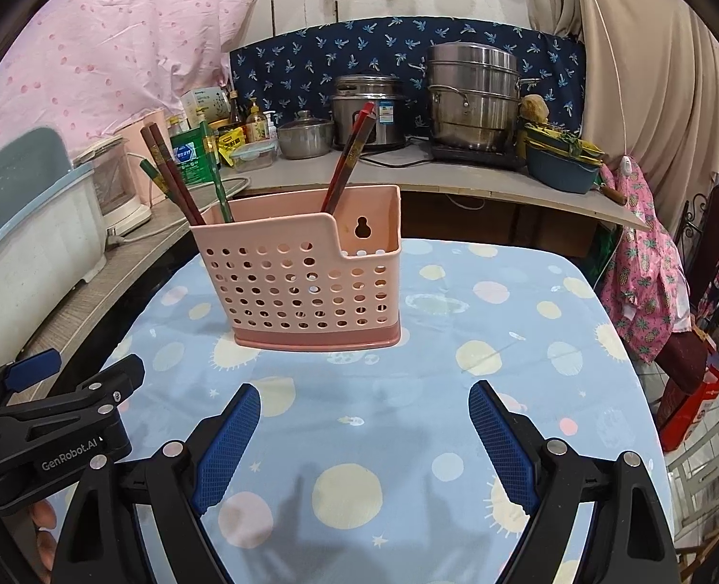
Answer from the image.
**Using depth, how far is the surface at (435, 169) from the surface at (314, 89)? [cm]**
70.0 cm.

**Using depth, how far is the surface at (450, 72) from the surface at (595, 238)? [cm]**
63.1 cm.

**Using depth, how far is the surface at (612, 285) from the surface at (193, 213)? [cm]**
101.6 cm.

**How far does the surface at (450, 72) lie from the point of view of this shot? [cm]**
60.4 cm.

